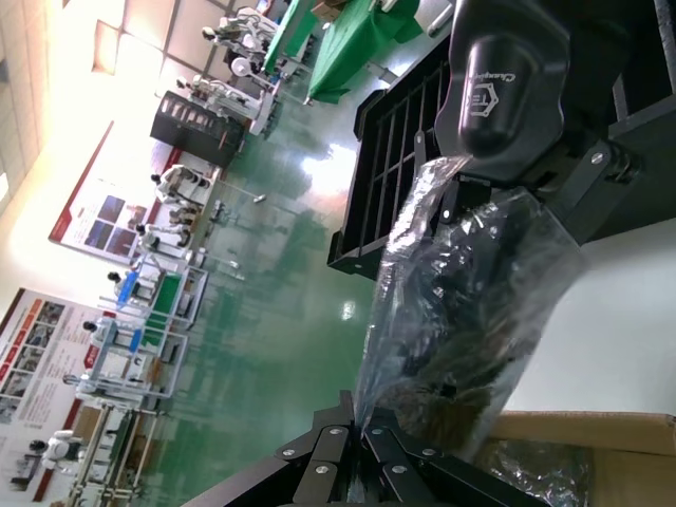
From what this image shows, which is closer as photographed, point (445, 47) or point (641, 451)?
point (641, 451)

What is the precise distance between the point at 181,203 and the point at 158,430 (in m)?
3.217

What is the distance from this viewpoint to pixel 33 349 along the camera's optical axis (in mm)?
5909

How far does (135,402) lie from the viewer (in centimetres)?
566.5

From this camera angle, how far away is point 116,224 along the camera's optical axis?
6815mm

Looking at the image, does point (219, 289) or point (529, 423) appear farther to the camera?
point (219, 289)

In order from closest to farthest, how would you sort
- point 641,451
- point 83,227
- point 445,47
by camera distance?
point 641,451 < point 445,47 < point 83,227

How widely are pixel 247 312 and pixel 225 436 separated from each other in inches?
47.78

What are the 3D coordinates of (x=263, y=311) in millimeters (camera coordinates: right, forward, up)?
(-668, 3867, -555)

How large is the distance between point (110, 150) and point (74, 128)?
0.672 meters

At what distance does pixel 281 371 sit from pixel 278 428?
412 mm

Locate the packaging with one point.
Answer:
(465, 306)

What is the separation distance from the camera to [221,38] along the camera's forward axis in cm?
572.9

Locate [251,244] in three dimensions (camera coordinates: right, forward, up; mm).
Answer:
(-1015, 5063, 85)

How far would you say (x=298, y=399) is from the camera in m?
2.678

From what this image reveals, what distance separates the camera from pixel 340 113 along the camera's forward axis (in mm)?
4011

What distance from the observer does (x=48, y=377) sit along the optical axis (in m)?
5.887

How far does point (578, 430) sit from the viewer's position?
0.351 m
